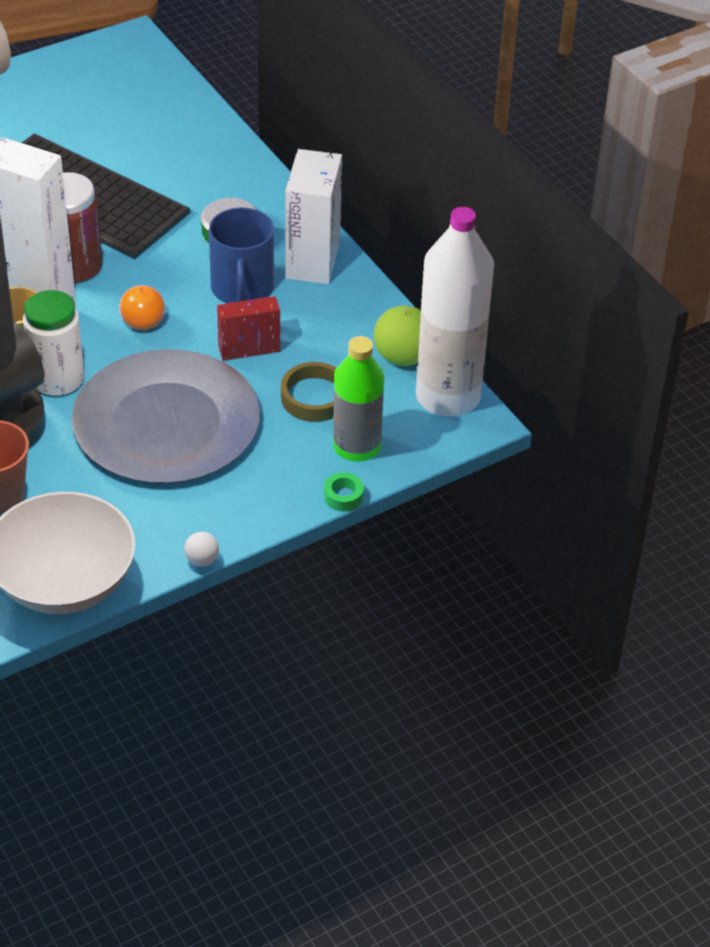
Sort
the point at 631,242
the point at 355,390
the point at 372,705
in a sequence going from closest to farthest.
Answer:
the point at 355,390
the point at 372,705
the point at 631,242

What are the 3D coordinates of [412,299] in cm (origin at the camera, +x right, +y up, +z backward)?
(9.6, 28.9, -334.2)

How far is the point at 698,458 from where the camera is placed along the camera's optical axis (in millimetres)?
3571

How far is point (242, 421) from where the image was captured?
8.733 feet

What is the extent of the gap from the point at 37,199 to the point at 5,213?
0.224 feet

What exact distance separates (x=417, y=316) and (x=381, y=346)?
6.3cm

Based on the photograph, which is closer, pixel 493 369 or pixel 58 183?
pixel 58 183

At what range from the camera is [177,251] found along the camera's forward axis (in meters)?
2.91

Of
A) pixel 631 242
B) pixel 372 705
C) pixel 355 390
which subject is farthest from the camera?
pixel 631 242

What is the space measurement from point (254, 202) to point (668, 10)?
114.9 centimetres

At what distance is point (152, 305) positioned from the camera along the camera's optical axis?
2758mm

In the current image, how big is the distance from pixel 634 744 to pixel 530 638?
25.6cm

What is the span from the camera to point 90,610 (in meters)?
2.45

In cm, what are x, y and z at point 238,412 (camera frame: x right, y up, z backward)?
(-15.4, 8.2, -267.5)

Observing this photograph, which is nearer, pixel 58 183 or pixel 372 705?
pixel 58 183

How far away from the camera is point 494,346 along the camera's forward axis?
3151 mm

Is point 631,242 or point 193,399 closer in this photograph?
point 193,399

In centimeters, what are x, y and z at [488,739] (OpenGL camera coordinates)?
(20.9, -41.5, -314.3)

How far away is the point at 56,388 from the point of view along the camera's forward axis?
2.69 m

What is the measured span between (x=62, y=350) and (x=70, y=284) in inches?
6.64

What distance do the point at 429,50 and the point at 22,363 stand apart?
2.08m

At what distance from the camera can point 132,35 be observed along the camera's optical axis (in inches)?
128.93

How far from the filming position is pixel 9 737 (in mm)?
3122
